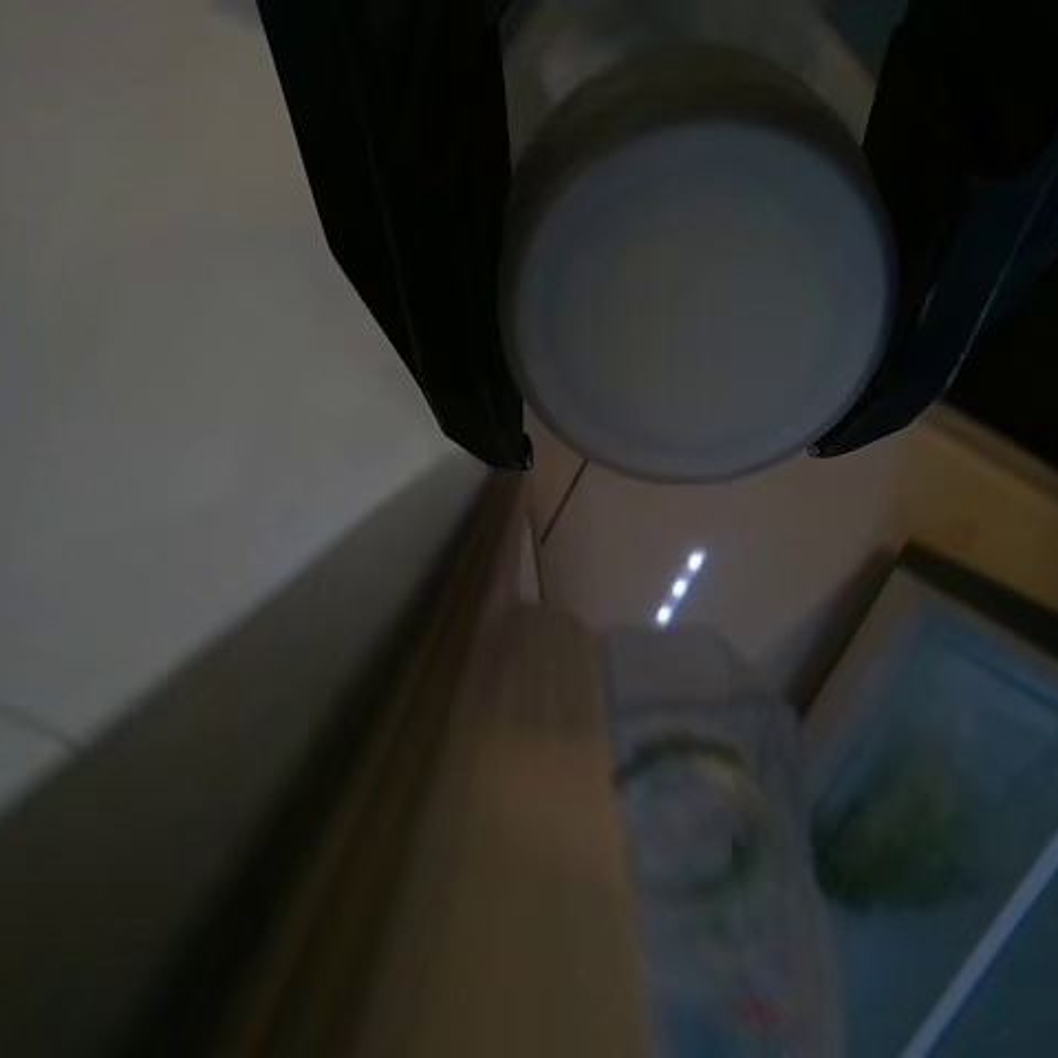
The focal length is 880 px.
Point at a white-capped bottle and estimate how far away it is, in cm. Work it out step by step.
Position in the image: (699, 298)
Endpoints: (505, 240), (889, 240)
Size in the image = 889 - 505 = 384 px
Physical size ~ 3.2 cm
Distance = focal length * physical size / size in the image = 880 * 3.2 / 384 = 7.3 cm
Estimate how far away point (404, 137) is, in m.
0.07
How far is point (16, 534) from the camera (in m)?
0.72
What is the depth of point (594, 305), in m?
0.07
